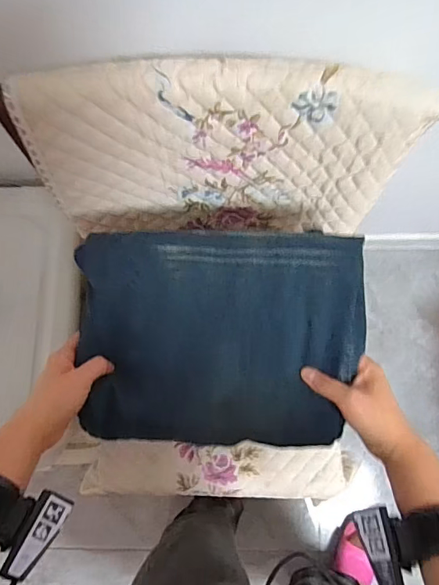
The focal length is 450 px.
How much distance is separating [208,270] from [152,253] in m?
0.06

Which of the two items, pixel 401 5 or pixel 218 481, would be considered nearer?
pixel 218 481

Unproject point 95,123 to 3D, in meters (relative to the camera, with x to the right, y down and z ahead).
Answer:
(-0.122, -0.166, 0.440)

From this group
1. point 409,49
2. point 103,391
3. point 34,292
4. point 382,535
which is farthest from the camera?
point 409,49

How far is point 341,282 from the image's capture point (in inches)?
17.36

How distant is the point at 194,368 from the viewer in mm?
458

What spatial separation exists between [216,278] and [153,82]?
7.72 inches

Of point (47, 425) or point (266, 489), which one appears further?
point (266, 489)

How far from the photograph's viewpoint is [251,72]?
0.40 m

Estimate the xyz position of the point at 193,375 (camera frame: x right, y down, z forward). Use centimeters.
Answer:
(-2.7, 8.5, 45.7)

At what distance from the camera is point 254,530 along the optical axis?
1.17 m

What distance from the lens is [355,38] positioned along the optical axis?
1289mm

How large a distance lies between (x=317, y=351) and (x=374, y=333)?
862mm

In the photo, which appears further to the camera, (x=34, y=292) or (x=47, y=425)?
(x=34, y=292)

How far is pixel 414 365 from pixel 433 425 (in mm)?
158

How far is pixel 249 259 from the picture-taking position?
47.1 cm

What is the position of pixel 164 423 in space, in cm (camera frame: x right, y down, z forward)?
(-5.5, 13.2, 45.2)

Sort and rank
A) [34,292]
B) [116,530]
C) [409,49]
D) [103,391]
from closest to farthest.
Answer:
[103,391] < [34,292] < [116,530] < [409,49]

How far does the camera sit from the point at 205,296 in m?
0.47

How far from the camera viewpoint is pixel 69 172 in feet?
1.60

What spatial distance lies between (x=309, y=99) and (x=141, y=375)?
312 millimetres

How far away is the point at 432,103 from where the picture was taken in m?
0.40

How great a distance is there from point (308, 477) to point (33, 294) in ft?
1.77
